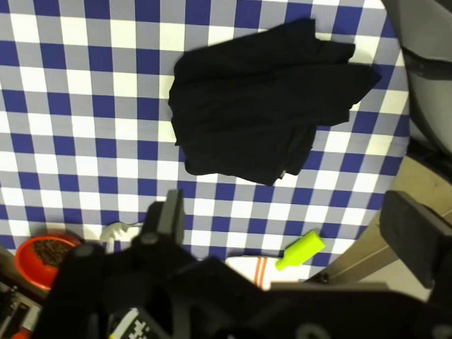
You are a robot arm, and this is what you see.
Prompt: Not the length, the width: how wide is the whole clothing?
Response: Something like 38.1 cm.

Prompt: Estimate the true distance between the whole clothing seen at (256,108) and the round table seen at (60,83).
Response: The distance is about 36.2 cm.

